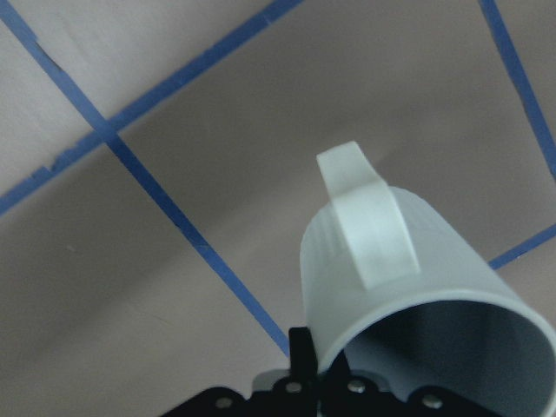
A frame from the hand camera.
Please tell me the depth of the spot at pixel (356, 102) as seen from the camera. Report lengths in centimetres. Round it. around 26 centimetres
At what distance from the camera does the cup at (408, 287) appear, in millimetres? around 123 millimetres
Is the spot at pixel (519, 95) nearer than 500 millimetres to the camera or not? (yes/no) yes
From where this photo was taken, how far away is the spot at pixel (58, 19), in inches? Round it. around 9 inches
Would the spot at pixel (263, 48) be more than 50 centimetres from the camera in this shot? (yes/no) no
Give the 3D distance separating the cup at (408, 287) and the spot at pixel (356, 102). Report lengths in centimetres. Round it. around 16 centimetres
